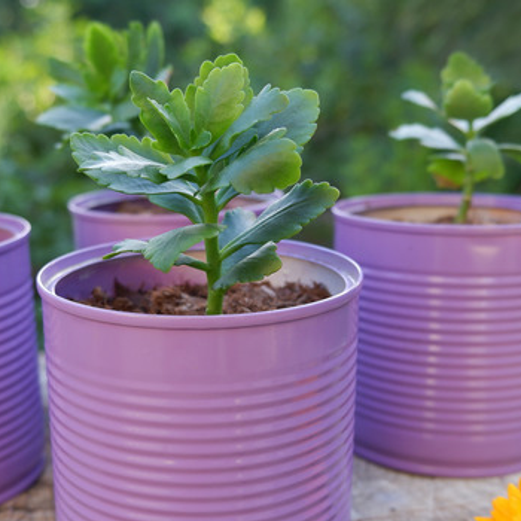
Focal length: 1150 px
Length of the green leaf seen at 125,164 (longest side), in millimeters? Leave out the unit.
42
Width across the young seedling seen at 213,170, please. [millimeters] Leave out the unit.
69
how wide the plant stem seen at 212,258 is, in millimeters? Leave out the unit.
4
